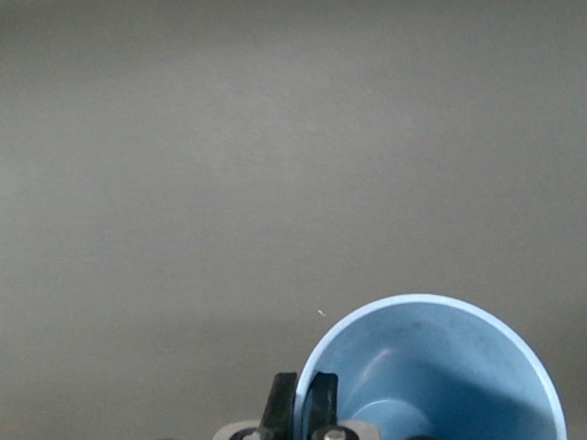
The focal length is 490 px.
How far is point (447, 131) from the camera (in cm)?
43.1
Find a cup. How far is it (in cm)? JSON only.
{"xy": [441, 391], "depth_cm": 20.8}
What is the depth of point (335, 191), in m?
0.47
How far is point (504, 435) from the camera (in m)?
0.18
